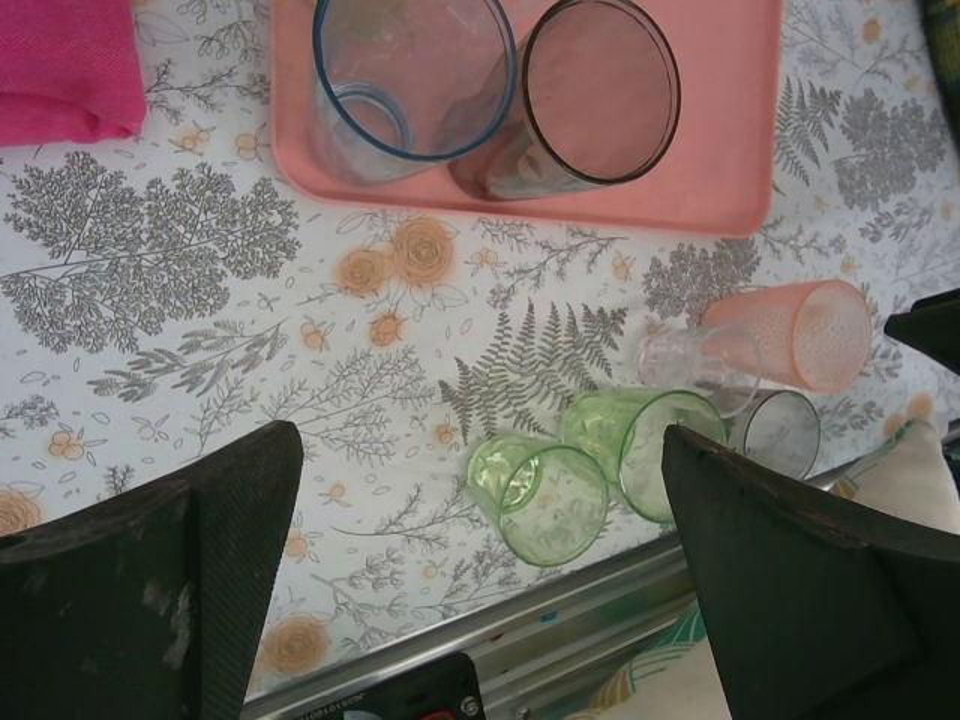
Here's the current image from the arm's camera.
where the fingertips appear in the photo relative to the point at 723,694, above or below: Above.
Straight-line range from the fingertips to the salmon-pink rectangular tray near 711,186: 0.39 meters.
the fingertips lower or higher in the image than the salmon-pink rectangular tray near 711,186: Lower.
